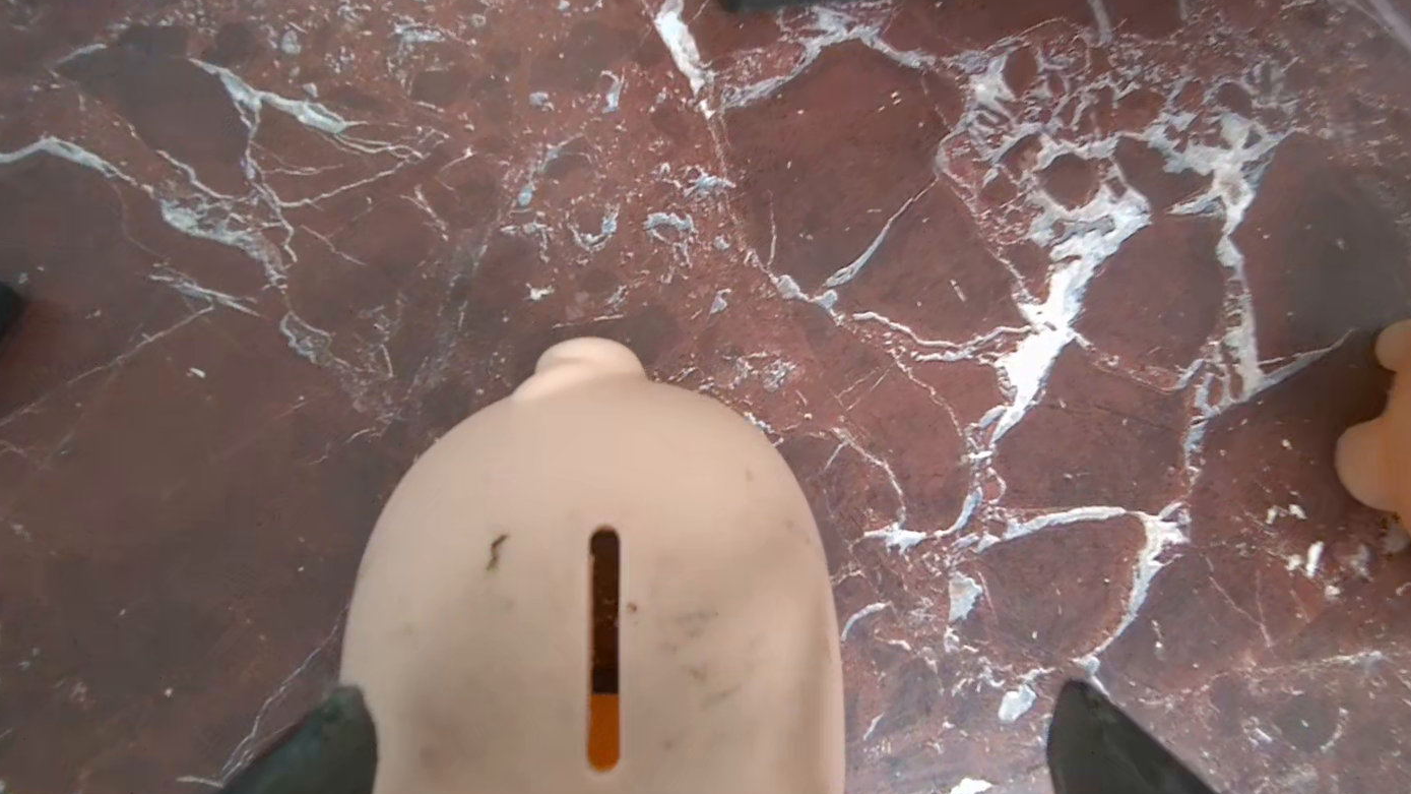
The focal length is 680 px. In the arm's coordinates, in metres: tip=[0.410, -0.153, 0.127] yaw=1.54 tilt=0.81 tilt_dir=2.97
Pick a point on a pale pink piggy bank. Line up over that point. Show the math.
Pale pink piggy bank: at (495, 616)
Going straight down, the gripper lands at: (698, 699)
Gap right in the picture ~ -0.032 m
Gap up in the picture ~ 0.012 m
Picture right, in the arm's axes = (cos(yaw), sin(yaw)) = (cos(1.54), sin(1.54)) = (0.031, 1.000)
Picture up, in the arm's axes = (-sin(yaw), cos(yaw)) = (-1.000, 0.031)
Move = gap right * picture right + gap up * picture up = -0.032 * (0.031, 1.000) + 0.012 * (-1.000, 0.031) = (-0.013, -0.032) m
Target = tip + move = (0.410, -0.153) + (-0.013, -0.032) = (0.397, -0.185) m
Distance to move = sqrt((-0.013)**2 + (-0.032)**2) = 0.035 m
Lined up before the move (within 0.02 m)? 0.035 >= 0.02, so no
